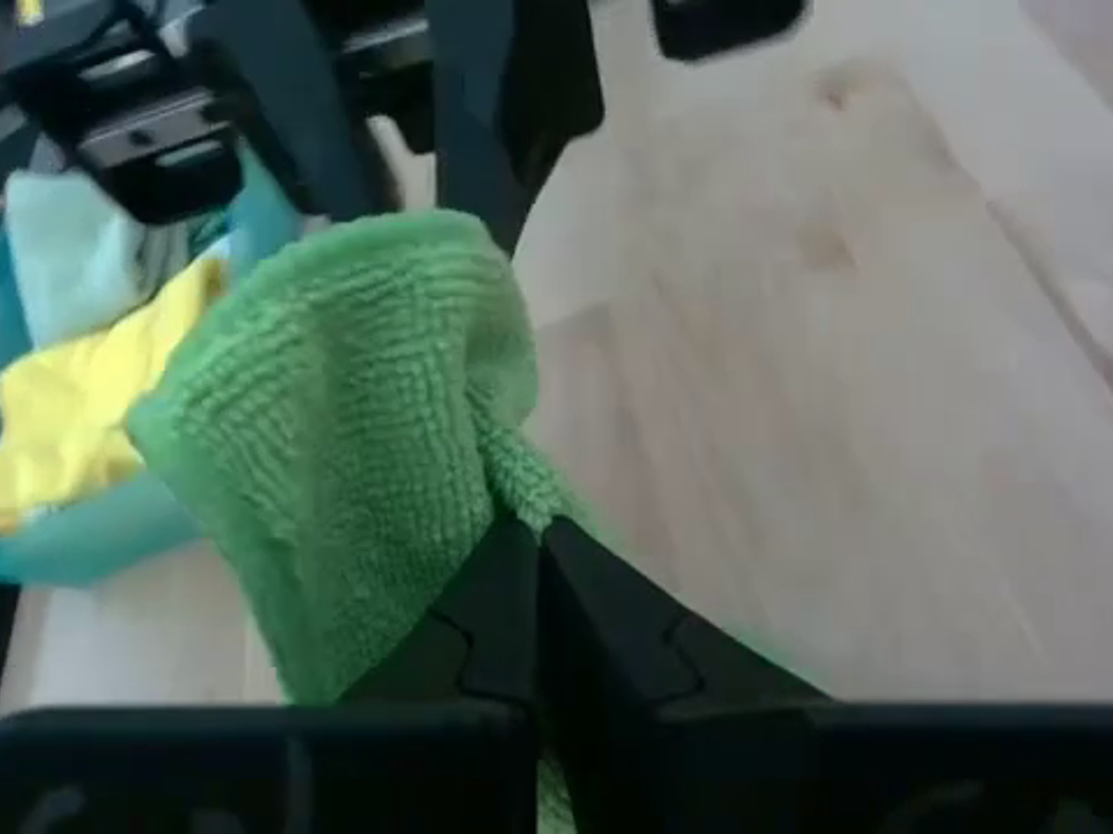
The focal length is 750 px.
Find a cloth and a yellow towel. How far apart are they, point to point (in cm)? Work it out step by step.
Cloth: at (325, 427), depth ≈ 10.4 cm
Yellow towel: at (73, 385), depth ≈ 38.5 cm
Difference in the image plane ≈ 18.5 cm
Depth difference = 38.5 − 10.4 = 28.1 cm
Straight-line distance = √(difference in the image plane² + depth difference²) = √(18.5² + 28.1²) = 33.6 cm
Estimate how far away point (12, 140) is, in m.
2.856
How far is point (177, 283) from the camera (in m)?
0.358
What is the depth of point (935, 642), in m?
0.216
